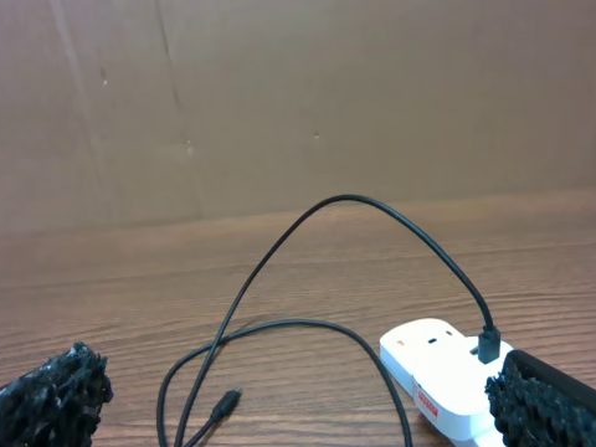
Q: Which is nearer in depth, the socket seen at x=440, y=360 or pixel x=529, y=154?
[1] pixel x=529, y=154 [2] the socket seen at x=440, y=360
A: [2] the socket seen at x=440, y=360
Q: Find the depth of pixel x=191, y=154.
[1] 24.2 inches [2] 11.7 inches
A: [1] 24.2 inches
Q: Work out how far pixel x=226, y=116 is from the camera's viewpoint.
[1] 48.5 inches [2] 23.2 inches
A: [2] 23.2 inches
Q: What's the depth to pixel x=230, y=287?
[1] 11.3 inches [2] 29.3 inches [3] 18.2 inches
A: [3] 18.2 inches
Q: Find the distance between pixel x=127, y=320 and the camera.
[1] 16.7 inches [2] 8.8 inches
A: [1] 16.7 inches
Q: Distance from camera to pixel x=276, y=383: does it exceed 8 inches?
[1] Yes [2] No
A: [1] Yes
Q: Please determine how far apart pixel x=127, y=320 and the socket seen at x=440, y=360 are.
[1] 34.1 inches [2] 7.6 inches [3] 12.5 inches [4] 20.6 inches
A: [3] 12.5 inches
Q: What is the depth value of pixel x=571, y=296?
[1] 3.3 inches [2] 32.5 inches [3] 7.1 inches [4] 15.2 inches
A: [4] 15.2 inches
